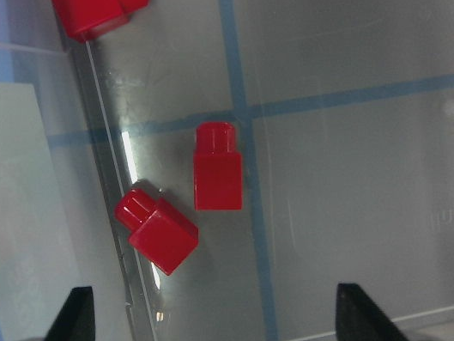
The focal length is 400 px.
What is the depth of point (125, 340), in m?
0.294
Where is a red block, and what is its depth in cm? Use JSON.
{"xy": [163, 234], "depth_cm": 26.0}
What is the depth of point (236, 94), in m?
0.284
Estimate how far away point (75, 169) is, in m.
0.255
